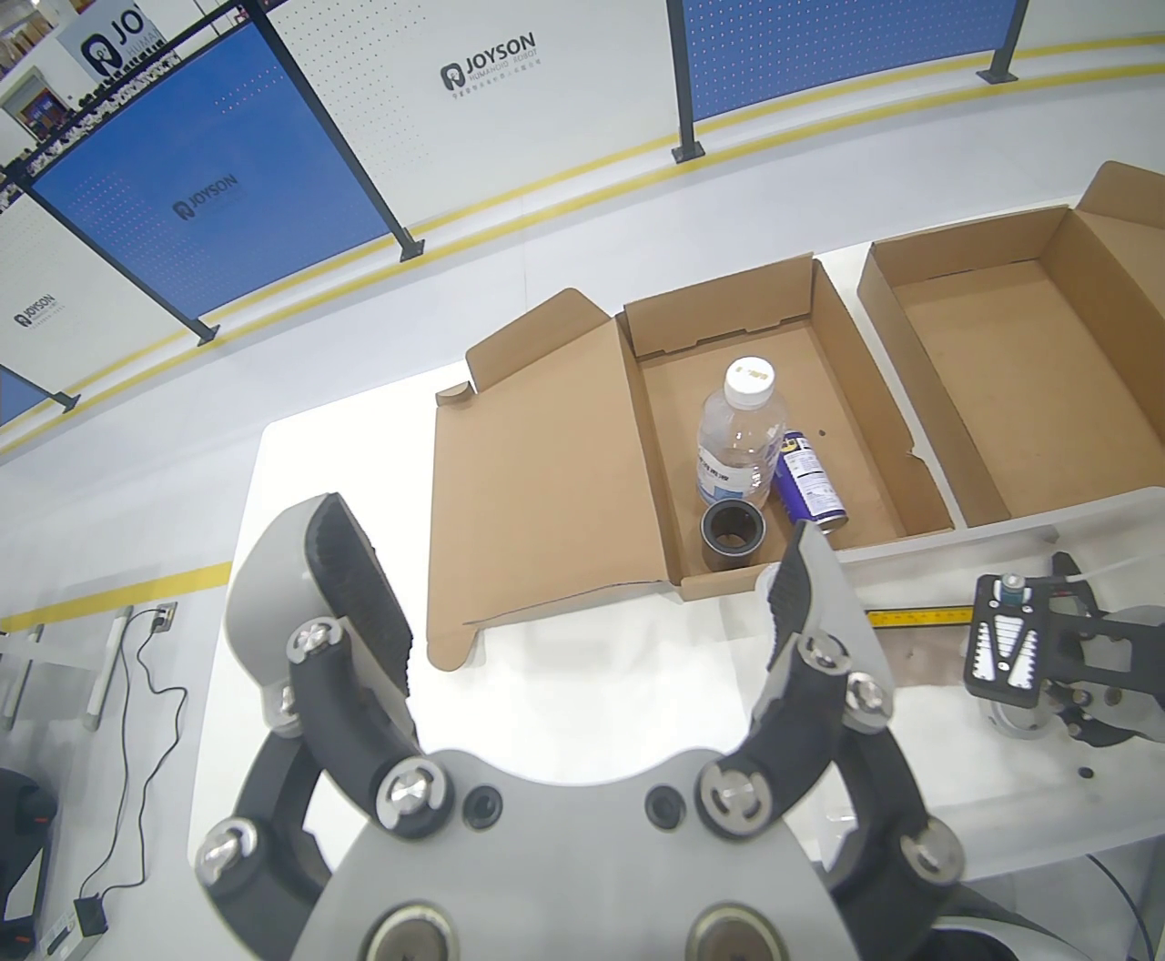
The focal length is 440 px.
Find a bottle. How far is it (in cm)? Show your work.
Pixel: (742, 425)
Edge pixels: (701, 423), (781, 440)
Apparent size = √((781 − 701)² + (440 − 423)²) = 82 px
Actual size ≈ 5.7 cm
Distance = focal length × actual size ÷ apparent size = 440 × 5.7 ÷ 82 = 30.6 cm
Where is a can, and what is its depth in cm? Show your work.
Pixel: (803, 485)
Edge pixels: (780, 497), (824, 473)
Apparent size = √((824 − 780)² + (497 − 473)²) = 50 px
Actual size ≈ 4.2 cm
Distance = focal length × actual size ÷ apparent size = 440 × 4.2 ÷ 50 = 37.0 cm
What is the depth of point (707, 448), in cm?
33.0
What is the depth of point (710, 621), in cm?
39.4
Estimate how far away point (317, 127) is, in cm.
180.9
